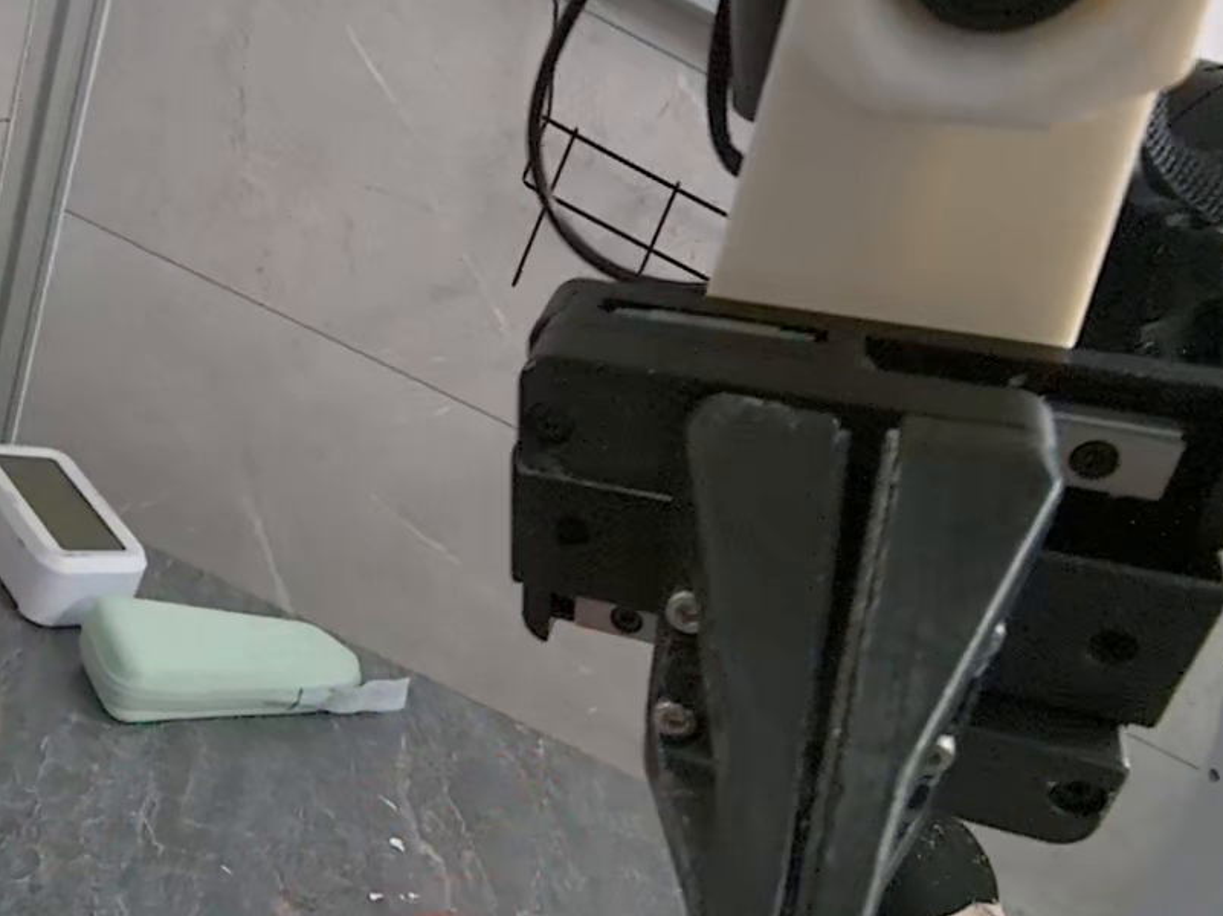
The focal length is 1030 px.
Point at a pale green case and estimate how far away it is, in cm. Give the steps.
Location: (173, 663)
Opposite edges: (83, 659), (358, 659)
Apparent span = 358 - 83 = 275 px
Actual span: about 17.6 cm
Depth = focal length * actual span / apparent span = 1030 * 17.6 / 275 = 65.9 cm
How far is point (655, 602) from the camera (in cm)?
17.9
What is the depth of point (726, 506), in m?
0.128
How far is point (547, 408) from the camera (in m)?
0.148
